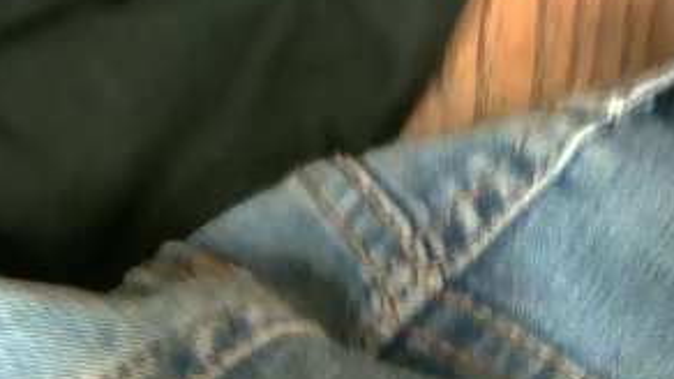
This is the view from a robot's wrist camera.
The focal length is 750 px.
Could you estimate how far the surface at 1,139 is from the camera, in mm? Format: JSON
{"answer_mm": 159}

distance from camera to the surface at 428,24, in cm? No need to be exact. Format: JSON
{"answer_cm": 16}

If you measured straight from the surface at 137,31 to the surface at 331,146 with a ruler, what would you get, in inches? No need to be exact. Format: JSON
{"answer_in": 2}

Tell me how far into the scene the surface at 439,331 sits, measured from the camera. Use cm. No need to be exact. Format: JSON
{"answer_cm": 12}

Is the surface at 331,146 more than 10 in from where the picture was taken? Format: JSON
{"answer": false}

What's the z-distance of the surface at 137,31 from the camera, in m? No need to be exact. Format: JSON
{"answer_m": 0.16}

